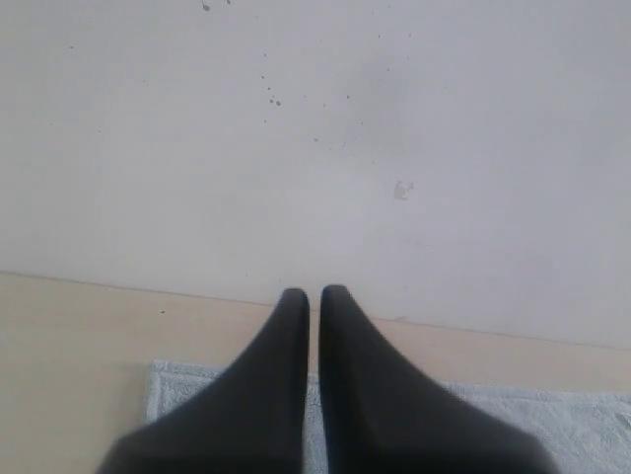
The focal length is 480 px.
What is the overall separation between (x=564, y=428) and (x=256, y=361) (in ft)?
2.39

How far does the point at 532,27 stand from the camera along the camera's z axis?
64.9 centimetres

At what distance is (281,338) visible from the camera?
0.291 ft

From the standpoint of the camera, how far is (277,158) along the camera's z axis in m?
0.68

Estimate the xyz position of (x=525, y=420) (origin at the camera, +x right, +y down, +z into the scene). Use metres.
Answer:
(0.285, 0.275, 0.657)

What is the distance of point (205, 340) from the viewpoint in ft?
2.21

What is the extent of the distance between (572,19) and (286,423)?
0.74 meters

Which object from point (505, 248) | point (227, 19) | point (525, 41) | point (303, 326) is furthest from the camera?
point (505, 248)

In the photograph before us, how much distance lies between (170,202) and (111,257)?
0.12 meters

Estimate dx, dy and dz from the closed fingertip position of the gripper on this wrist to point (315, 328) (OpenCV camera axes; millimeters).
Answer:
(-1, -6, -11)

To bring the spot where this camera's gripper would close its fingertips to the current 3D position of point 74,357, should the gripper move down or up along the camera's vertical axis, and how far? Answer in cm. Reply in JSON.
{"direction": "down", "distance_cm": 14.0}

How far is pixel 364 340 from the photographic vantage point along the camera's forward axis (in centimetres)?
8.8

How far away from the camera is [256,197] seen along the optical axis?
0.70 meters

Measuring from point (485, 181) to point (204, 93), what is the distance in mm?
431

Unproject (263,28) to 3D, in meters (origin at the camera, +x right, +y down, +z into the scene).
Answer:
(-0.062, -0.232, 0.607)

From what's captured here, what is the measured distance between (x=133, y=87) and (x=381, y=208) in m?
0.38

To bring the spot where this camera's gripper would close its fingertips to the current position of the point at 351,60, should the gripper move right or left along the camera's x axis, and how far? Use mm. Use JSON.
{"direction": "right", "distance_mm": 48}

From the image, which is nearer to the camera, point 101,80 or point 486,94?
point 101,80

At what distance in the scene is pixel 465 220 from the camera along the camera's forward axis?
768 mm

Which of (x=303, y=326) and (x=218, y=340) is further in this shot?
(x=218, y=340)

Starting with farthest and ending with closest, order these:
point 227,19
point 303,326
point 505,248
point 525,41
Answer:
point 505,248, point 525,41, point 227,19, point 303,326

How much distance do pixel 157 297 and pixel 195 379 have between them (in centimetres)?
20.3

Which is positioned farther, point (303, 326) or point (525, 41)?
point (525, 41)

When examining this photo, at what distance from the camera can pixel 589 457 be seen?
2.052 feet

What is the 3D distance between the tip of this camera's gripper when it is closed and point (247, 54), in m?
0.56

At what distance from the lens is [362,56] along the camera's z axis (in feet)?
2.09

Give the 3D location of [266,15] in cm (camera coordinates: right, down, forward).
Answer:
(-5.7, -24.5, 60.1)
